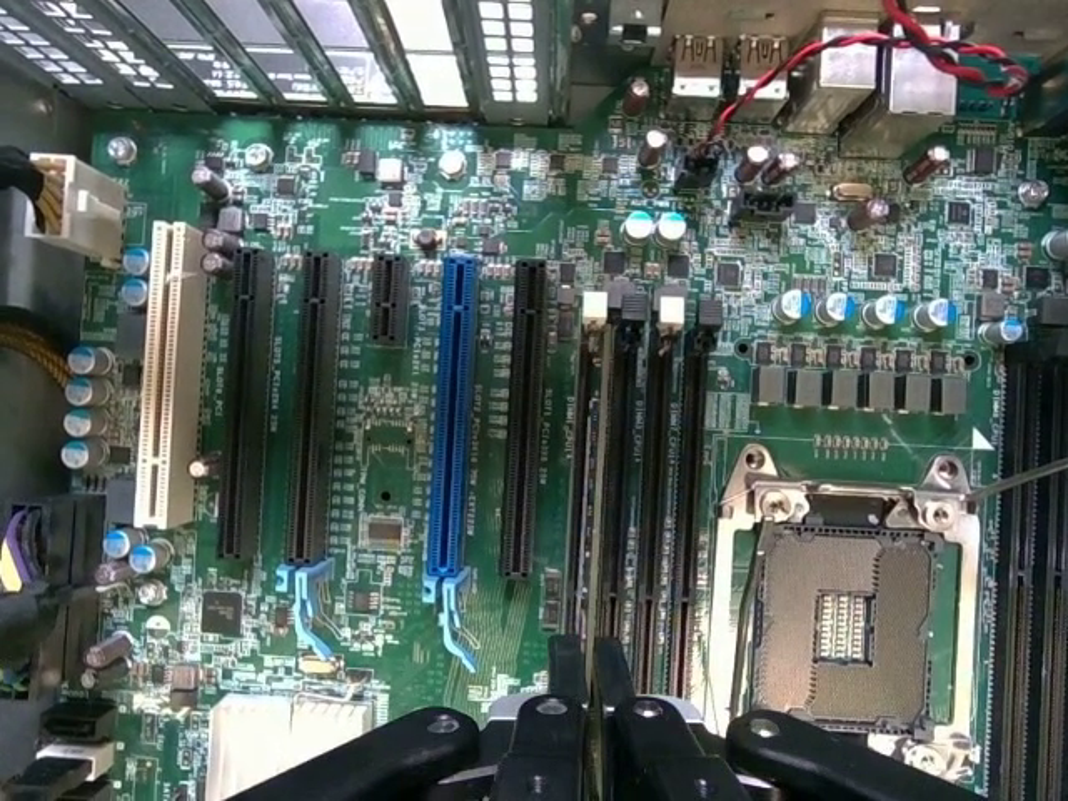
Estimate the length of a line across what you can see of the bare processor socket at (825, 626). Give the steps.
Actual span ≈ 4.9 cm
Endpoints: (756, 621), (924, 634)
Span in pixels = √((924 − 756)² + (634 − 621)²) = 169 px
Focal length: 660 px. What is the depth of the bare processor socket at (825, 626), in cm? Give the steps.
Distance from the camera = focal length × actual span / span in pixels = 660 × 4.9 / 169 = 19.1 cm
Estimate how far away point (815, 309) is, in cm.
19.3
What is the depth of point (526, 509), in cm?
19.0
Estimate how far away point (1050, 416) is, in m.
0.19
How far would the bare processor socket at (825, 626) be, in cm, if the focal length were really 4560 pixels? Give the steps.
Distance from the camera = focal length × actual span / span in pixels = 4560 × 4.9 / 169 = 132.2 cm
